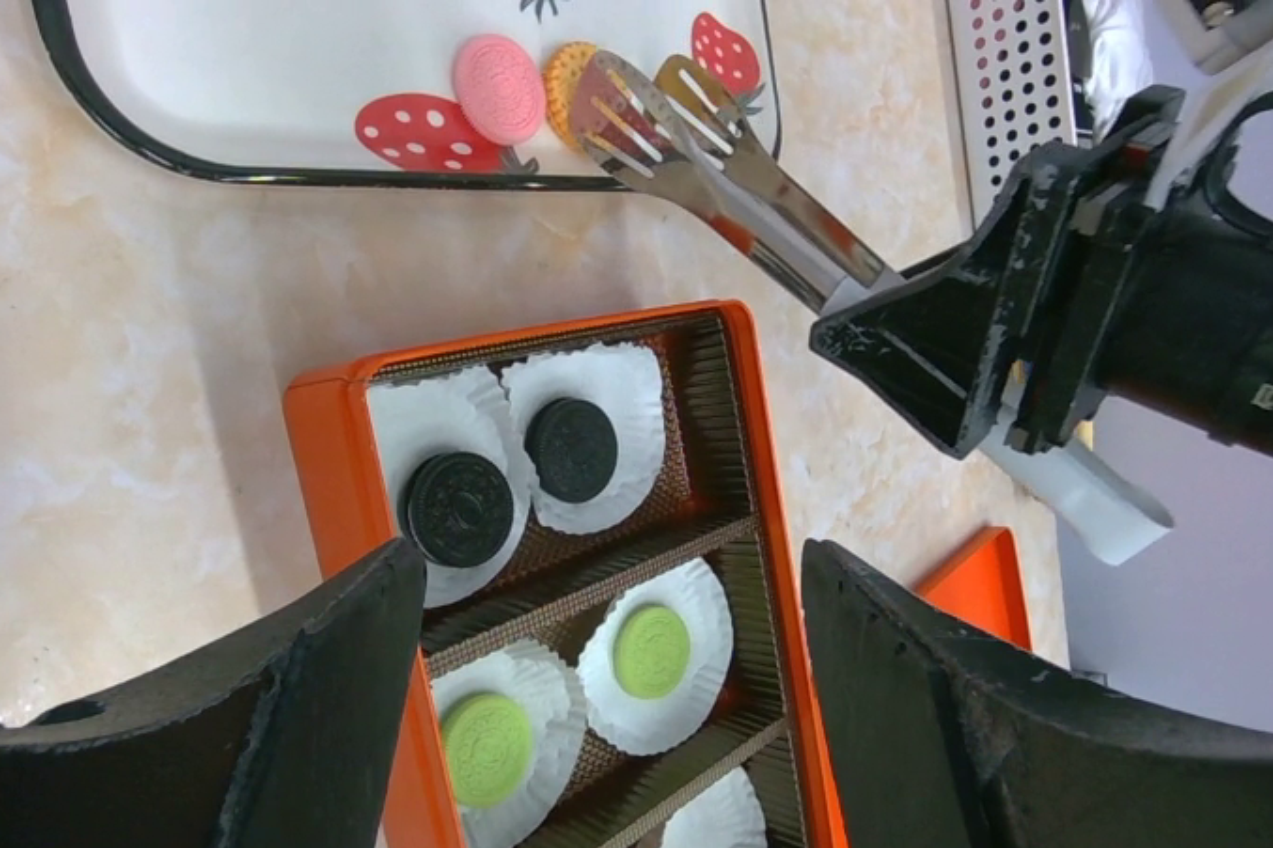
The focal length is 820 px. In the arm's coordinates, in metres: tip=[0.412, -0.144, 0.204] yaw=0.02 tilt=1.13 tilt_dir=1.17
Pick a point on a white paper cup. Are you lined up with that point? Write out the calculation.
White paper cup: at (647, 690)
Where the gripper would land, going straight down: (273, 544)
Error right in the image ≈ 0.177 m
Error up in the image ≈ -0.072 m
Image right, in the arm's axes = (cos(yaw), sin(yaw)) = (cos(0.02), sin(0.02)) = (1.000, 0.020)
Image up, in the arm's axes = (-sin(yaw), cos(yaw)) = (-0.020, 1.000)
Move = error right × image right + error up × image up = 0.177 × (1.000, 0.020) + (-0.072) × (-0.020, 1.000) = (0.178, -0.068) m
New position = tip + move = (0.412, -0.144) + (0.178, -0.068) = (0.590, -0.212) m
Distance to move = √(0.178² + (-0.068)²) = 0.191 m
Lined up (within 0.02 m)? 0.191 ≥ 0.02, so no
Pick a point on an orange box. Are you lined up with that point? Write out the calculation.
Orange box: at (328, 395)
Where the gripper would land, going straight down: (273, 544)
Error right in the image ≈ 0.002 m
Error up in the image ≈ 0.048 m
Image right, in the arm's axes = (cos(yaw), sin(yaw)) = (cos(0.02), sin(0.02)) = (1.000, 0.020)
Image up, in the arm's axes = (-sin(yaw), cos(yaw)) = (-0.020, 1.000)
Move = error right × image right + error up × image up = 0.002 × (1.000, 0.020) + 0.048 × (-0.020, 1.000) = (0.001, 0.048) m
New position = tip + move = (0.412, -0.144) + (0.001, 0.048) = (0.413, -0.096) m
Distance to move = √(0.001² + 0.048²) = 0.048 m
Lined up (within 0.02 m)? 0.048 ≥ 0.02, so no
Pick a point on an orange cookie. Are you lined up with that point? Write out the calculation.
Orange cookie: at (565, 64)
Where the gripper would land, going straight down: (273, 544)
Error right in the image ≈ 0.111 m
Error up in the image ≈ 0.213 m
Image right, in the arm's axes = (cos(yaw), sin(yaw)) = (cos(0.02), sin(0.02)) = (1.000, 0.020)
Image up, in the arm's axes = (-sin(yaw), cos(yaw)) = (-0.020, 1.000)
Move = error right × image right + error up × image up = 0.111 × (1.000, 0.020) + 0.213 × (-0.020, 1.000) = (0.107, 0.215) m
New position = tip + move = (0.412, -0.144) + (0.107, 0.215) = (0.519, 0.071) m
Distance to move = √(0.107² + 0.215²) = 0.240 m
Lined up (within 0.02 m)? 0.240 ≥ 0.02, so no
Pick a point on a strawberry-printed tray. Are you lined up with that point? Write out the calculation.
Strawberry-printed tray: at (249, 89)
Where the gripper would land, going straight down: (273, 544)
Error right in the image ≈ -0.019 m
Error up in the image ≈ 0.158 m
Image right, in the arm's axes = (cos(yaw), sin(yaw)) = (cos(0.02), sin(0.02)) = (1.000, 0.020)
Image up, in the arm's axes = (-sin(yaw), cos(yaw)) = (-0.020, 1.000)
Move = error right × image right + error up × image up = -0.019 × (1.000, 0.020) + 0.158 × (-0.020, 1.000) = (-0.022, 0.158) m
New position = tip + move = (0.412, -0.144) + (-0.022, 0.158) = (0.390, 0.014) m
Distance to move = √((-0.022)² + 0.158²) = 0.160 m
Lined up (within 0.02 m)? 0.160 ≥ 0.02, so no
